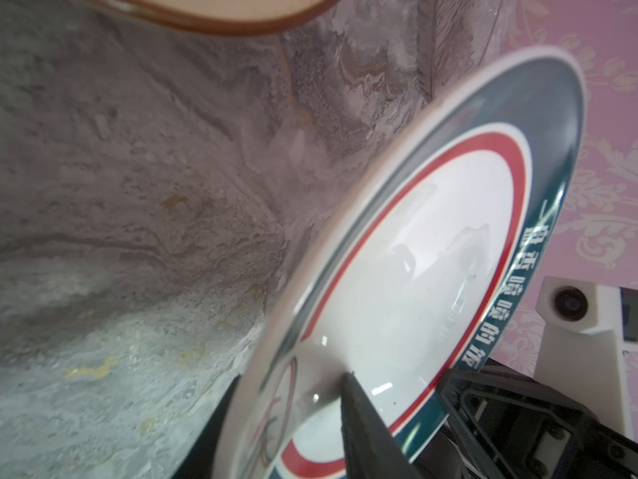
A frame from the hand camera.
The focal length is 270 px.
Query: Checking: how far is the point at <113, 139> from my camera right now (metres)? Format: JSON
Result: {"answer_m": 0.072}
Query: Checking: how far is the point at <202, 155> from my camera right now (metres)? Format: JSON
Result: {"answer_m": 0.096}
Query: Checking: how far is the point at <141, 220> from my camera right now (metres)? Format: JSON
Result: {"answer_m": 0.086}
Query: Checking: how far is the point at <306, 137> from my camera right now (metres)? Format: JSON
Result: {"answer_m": 0.137}
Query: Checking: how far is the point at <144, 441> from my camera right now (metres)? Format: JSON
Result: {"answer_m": 0.121}
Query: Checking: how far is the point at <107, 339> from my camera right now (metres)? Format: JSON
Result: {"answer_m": 0.091}
